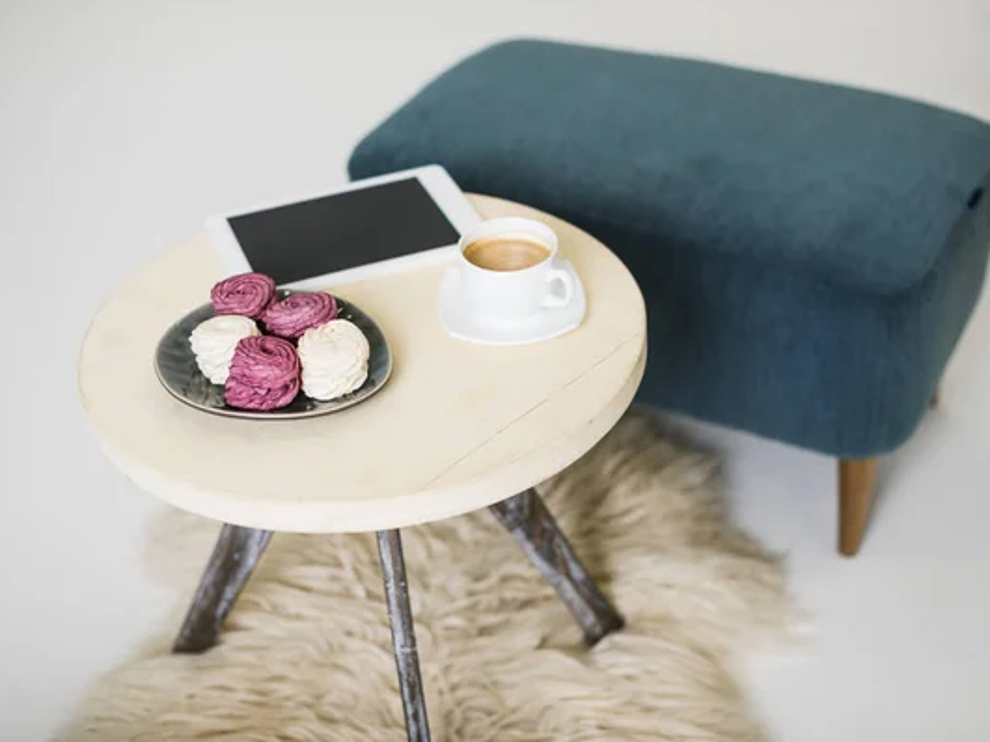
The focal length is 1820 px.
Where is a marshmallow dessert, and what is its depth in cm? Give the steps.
Location: (332, 360)
Opposite edges: (317, 399), (347, 321)
Span in pixels = √((347 - 317)² + (399 - 321)²) = 84 px
Real span ≈ 6.6 cm
Distance from the camera = focal length × real span / span in pixels = 1820 × 6.6 / 84 = 143.0 cm
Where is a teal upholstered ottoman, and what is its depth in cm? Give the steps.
Location: (741, 226)
Opposite edges: (439, 81), (959, 332)
Span in pixels = √((959 - 439)² + (332 - 81)²) = 577 px
Real span ≈ 57.7 cm
Distance from the camera = focal length × real span / span in pixels = 1820 × 57.7 / 577 = 182.0 cm
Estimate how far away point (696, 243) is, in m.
1.758
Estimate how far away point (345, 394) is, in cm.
144.1
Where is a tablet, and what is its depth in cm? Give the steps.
Location: (347, 230)
Opposite edges: (219, 252), (472, 209)
Span in pixels = √((472 - 219)² + (252 - 209)²) = 257 px
Real span ≈ 23.4 cm
Distance from the camera = focal length × real span / span in pixels = 1820 × 23.4 / 257 = 165.7 cm
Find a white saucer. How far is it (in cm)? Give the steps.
Location: (508, 330)
Opposite edges: (439, 314), (582, 317)
Span in pixels = √((582 - 439)² + (317 - 314)²) = 143 px
Real span ≈ 12.0 cm
Distance from the camera = focal length × real span / span in pixels = 1820 × 12.0 / 143 = 152.7 cm
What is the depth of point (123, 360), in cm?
150.1
